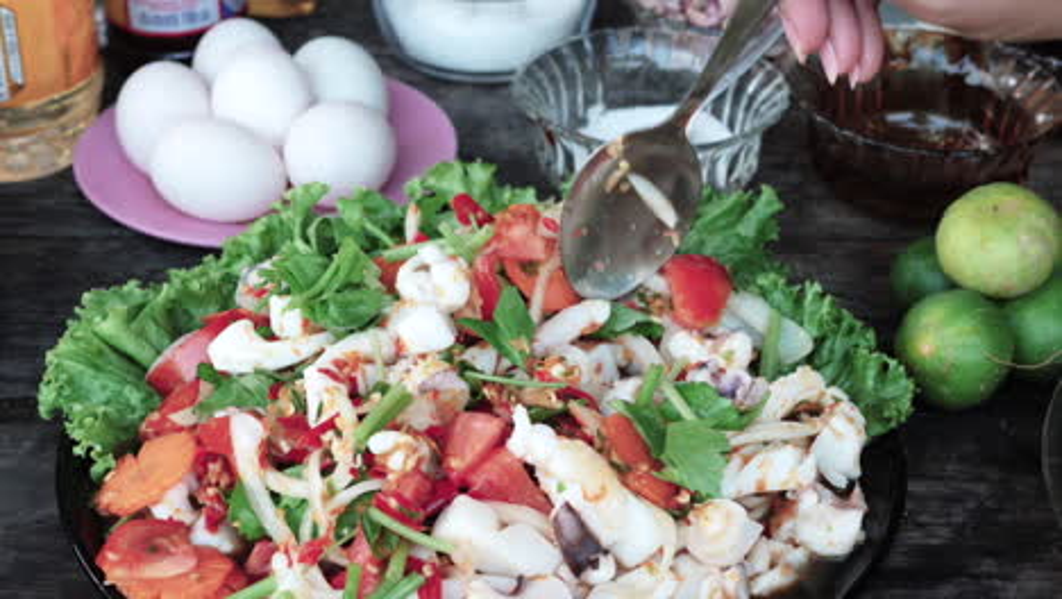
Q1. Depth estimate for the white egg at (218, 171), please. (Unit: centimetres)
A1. 83.5 centimetres from the camera.

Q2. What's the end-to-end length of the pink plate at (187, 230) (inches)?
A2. Maybe 6.5 inches.

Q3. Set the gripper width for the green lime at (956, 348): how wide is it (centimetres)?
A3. 4.4 centimetres wide.

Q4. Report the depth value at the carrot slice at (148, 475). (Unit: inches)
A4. It's 26.2 inches away.

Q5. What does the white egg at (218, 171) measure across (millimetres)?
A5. I'd estimate 41 millimetres.

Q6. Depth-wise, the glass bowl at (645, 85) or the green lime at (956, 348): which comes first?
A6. The green lime is nearer.

